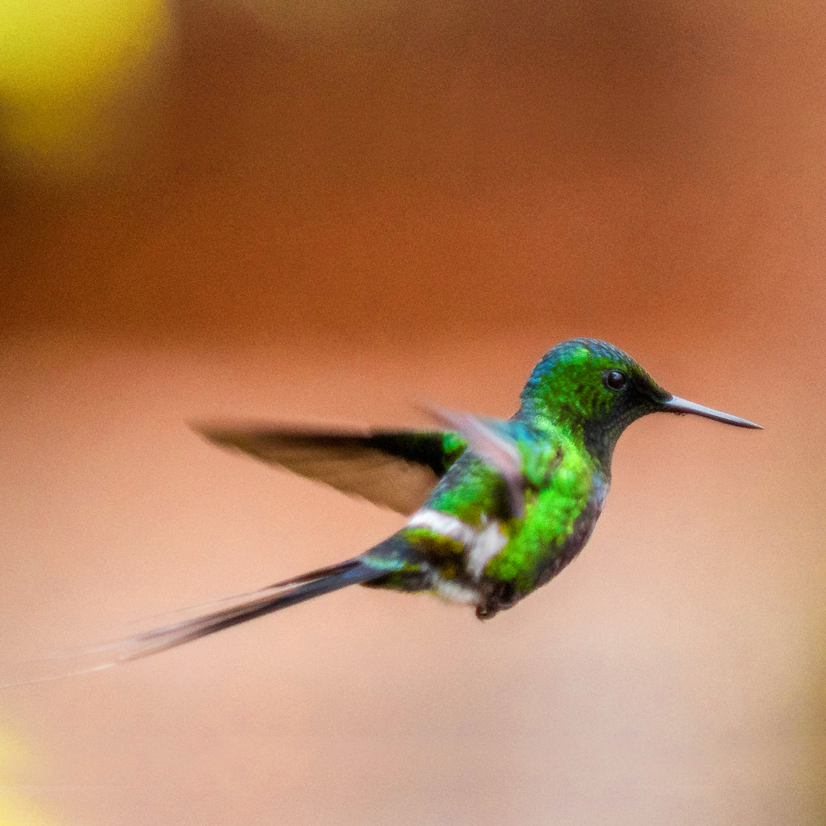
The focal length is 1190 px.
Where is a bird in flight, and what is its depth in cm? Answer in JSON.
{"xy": [459, 492], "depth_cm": 15.3}
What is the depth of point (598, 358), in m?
0.150
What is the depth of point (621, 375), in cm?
14.9
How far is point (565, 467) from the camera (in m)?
0.148
